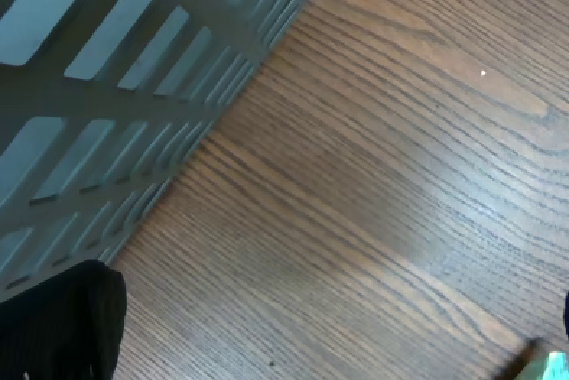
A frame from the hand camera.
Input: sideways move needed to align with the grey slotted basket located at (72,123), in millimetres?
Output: left by 72
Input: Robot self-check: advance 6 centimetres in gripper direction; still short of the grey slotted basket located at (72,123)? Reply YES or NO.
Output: NO.
